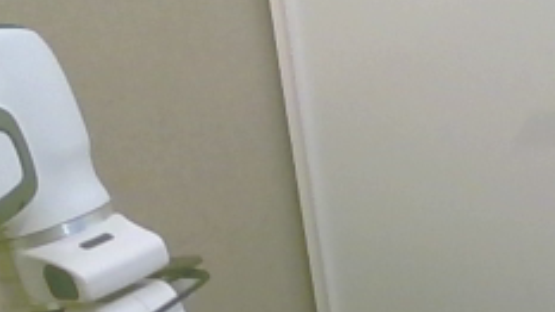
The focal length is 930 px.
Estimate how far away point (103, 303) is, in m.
0.565
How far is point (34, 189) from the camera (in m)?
0.565
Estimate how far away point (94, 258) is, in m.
0.570
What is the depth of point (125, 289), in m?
0.579
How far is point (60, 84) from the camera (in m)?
0.597
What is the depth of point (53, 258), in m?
0.578
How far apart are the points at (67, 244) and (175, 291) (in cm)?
7.4
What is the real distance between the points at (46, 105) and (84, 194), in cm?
6.1
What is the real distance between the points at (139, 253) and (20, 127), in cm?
10.4
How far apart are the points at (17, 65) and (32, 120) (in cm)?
3.4
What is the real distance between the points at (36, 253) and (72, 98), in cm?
10.4
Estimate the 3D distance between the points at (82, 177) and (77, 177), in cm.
0.4
